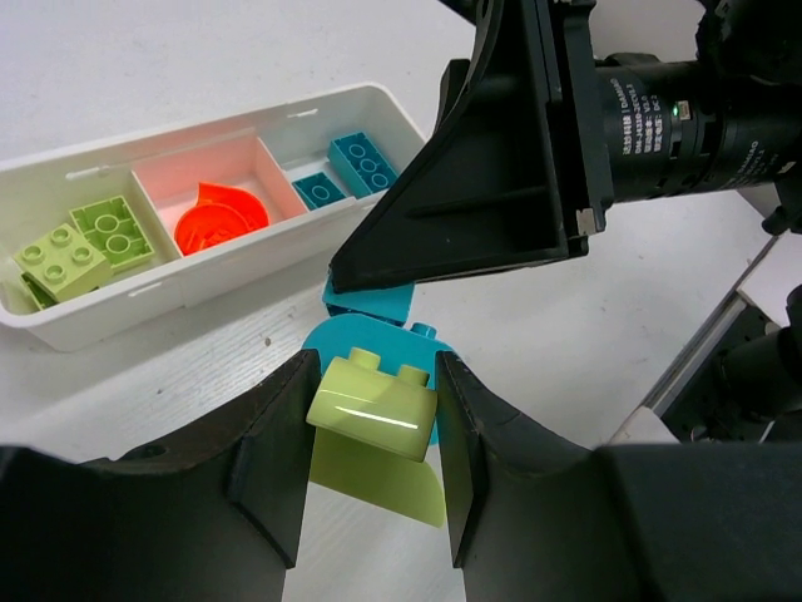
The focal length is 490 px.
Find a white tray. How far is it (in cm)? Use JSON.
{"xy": [257, 151], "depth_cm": 35.1}
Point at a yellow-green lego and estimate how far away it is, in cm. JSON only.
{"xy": [63, 262], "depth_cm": 25.6}
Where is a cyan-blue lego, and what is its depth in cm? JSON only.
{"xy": [366, 172], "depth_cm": 37.9}
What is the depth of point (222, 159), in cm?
34.1
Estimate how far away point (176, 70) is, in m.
0.400
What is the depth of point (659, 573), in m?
0.030
